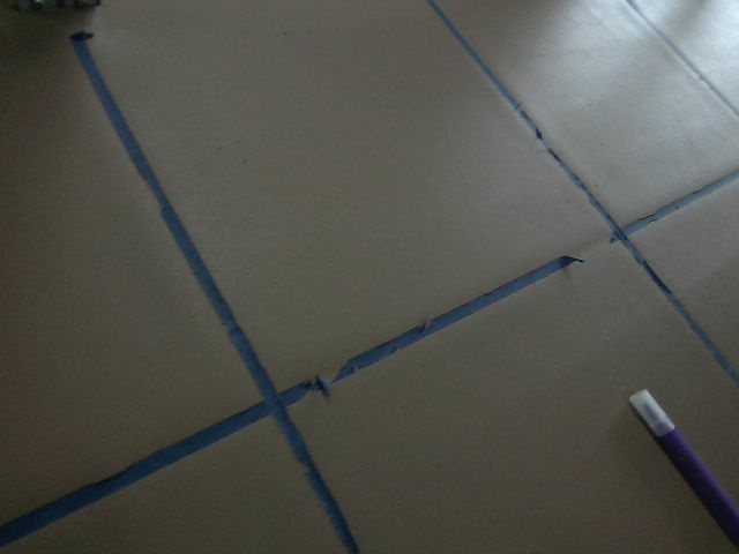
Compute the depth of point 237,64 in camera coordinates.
approx. 48 centimetres
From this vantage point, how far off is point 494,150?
approx. 54 centimetres
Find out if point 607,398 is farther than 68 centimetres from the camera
no
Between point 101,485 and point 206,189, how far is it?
approx. 21 centimetres
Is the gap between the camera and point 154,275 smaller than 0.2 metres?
no
